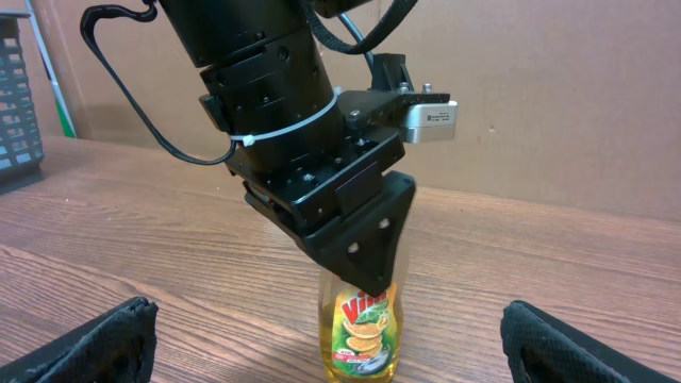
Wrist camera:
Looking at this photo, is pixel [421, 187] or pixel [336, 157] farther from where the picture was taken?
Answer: pixel [421, 187]
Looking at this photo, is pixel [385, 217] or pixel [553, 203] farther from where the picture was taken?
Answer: pixel [553, 203]
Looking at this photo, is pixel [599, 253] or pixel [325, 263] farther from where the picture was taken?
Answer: pixel [599, 253]
